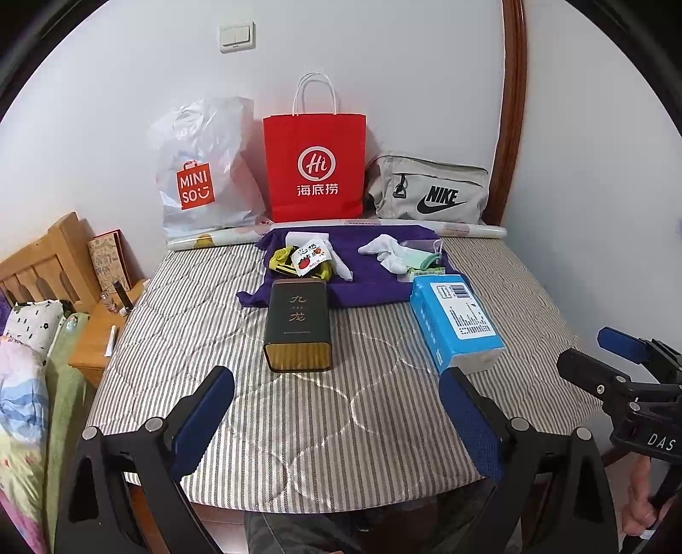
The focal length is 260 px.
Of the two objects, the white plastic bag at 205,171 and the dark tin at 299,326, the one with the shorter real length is the dark tin.
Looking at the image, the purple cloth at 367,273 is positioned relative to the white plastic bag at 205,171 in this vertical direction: down.
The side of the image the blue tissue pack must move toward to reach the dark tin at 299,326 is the left.
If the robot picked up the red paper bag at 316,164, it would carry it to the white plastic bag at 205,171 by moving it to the left in the frame.
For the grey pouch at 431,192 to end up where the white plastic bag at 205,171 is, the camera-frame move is 0.508 meters to the left, 0.006 meters up and 0.127 meters back.
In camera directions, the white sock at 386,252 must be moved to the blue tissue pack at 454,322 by 0.064 meters to the right, 0.116 meters down and 0.153 meters back.
